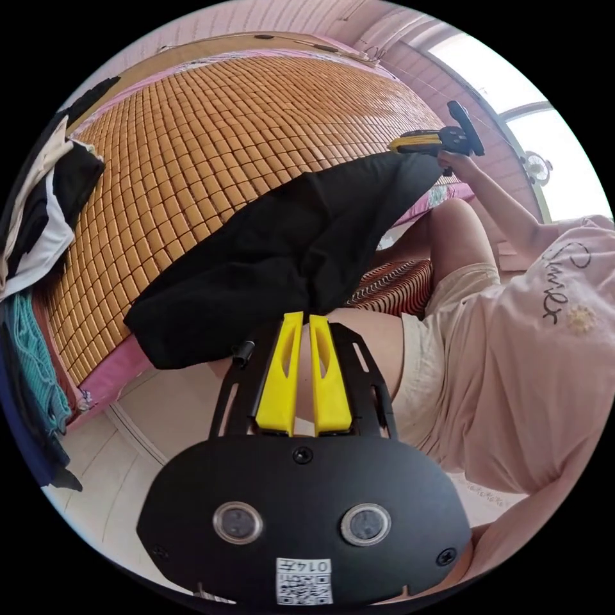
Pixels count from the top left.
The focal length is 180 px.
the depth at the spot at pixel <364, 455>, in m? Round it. ~0.04 m
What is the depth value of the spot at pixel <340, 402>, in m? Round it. ~0.07 m
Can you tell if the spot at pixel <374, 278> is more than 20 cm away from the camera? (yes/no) Yes
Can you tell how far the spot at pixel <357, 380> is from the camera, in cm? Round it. ~8 cm
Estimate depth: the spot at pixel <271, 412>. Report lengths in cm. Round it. ~6 cm
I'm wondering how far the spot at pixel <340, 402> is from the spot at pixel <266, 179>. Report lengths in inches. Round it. ~14 in
